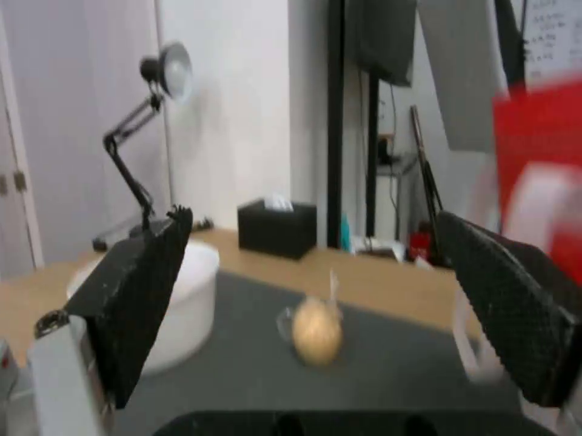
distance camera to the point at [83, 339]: 7 cm
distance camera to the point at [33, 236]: 95 cm
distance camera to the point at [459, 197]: 257 cm
